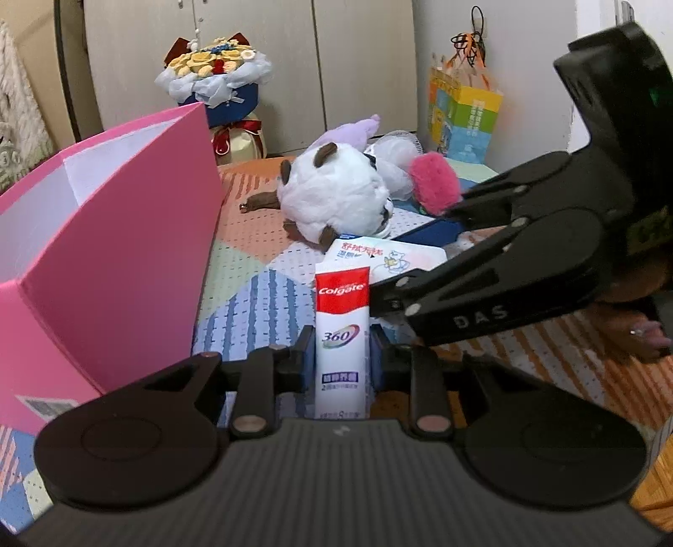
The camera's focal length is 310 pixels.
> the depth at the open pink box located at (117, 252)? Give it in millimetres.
106 mm.
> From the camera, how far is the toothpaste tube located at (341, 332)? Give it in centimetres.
14.5 cm.
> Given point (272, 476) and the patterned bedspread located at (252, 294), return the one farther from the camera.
The patterned bedspread located at (252, 294).
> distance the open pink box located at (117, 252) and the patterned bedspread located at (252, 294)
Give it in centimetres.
11.1 cm.
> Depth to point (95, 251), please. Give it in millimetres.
89 mm.
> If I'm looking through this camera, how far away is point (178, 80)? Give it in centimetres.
53.4 cm.
